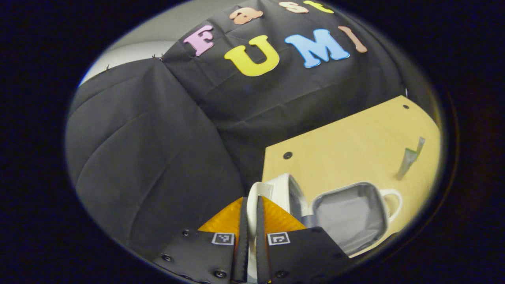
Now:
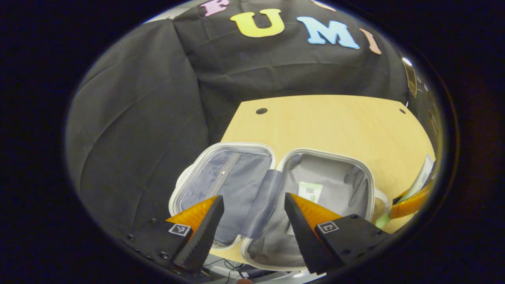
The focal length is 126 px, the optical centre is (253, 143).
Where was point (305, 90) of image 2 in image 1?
[319, 119]
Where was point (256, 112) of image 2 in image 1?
[283, 157]
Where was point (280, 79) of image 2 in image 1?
[293, 115]
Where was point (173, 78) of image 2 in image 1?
[192, 132]
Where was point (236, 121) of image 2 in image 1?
[270, 170]
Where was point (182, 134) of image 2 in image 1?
[217, 184]
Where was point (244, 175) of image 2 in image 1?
hidden
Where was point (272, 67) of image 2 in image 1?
[282, 105]
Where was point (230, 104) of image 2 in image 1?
[254, 146]
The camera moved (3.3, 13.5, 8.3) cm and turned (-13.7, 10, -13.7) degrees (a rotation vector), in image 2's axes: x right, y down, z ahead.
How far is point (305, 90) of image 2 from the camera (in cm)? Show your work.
Match in image 1: (319, 119)
Lens distortion: too large to triangulate
Depth by eye ≈ 82.1 cm
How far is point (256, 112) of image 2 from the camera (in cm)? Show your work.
Match in image 1: (283, 157)
Lens distortion: too large to triangulate
Depth by eye ≈ 65.9 cm
